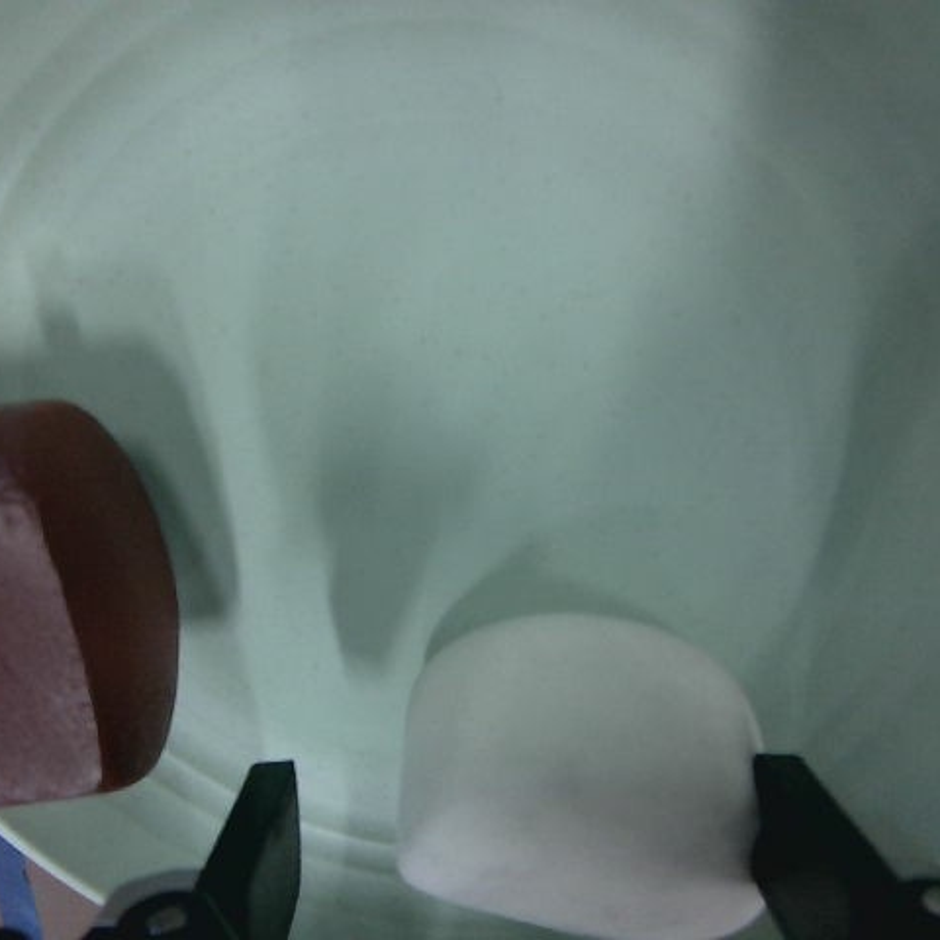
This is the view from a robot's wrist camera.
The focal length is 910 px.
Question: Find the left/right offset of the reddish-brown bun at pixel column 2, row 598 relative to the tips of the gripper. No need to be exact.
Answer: Looks like 7 centimetres to the left.

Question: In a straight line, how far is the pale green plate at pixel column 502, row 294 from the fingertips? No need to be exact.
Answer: The gap is 9 centimetres.

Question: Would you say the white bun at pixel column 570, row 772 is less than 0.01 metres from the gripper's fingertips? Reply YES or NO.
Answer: NO

